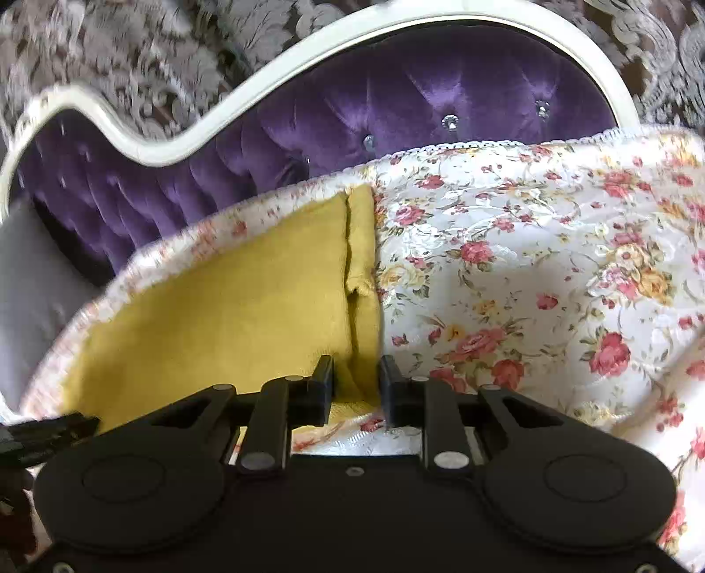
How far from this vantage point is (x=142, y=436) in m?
0.053

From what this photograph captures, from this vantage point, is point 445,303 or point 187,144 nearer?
point 445,303

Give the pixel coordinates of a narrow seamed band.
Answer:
(363, 282)

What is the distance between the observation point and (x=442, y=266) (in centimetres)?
20.1

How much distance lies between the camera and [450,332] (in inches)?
6.42

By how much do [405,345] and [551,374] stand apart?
2.95 inches

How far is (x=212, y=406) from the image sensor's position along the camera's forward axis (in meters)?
0.074

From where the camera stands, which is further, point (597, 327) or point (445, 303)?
point (445, 303)

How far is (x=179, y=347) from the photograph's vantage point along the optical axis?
0.248 meters

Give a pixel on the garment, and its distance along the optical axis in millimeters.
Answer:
(229,308), 258 millimeters

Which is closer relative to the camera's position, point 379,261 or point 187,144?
point 379,261

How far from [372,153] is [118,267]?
671 millimetres

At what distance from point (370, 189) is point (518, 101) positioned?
18.3 cm

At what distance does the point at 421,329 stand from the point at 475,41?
11.71 inches

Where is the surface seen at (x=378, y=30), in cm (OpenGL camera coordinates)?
(2.5, 29.1, -28.6)

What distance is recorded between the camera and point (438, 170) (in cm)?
28.8

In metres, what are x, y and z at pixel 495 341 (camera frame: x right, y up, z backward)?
(0.068, -0.026, -0.150)

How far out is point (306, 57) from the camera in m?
0.329

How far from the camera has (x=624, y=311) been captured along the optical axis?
12.9cm
